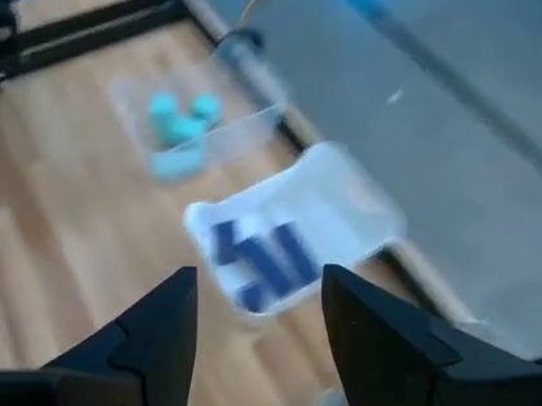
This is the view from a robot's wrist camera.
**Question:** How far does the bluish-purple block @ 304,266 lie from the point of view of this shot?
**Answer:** 48 centimeters

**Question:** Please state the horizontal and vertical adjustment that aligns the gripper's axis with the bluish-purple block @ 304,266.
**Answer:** Right 8 centimeters / down 17 centimeters

